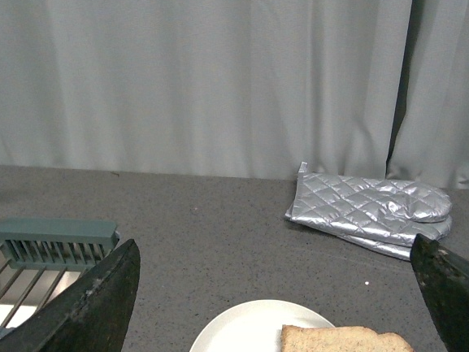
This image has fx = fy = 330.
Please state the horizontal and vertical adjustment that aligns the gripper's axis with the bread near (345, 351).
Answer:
0.098m to the right; 0.242m down
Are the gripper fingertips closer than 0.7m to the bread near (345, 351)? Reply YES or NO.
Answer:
YES
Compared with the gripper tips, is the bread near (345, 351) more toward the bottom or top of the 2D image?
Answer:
bottom
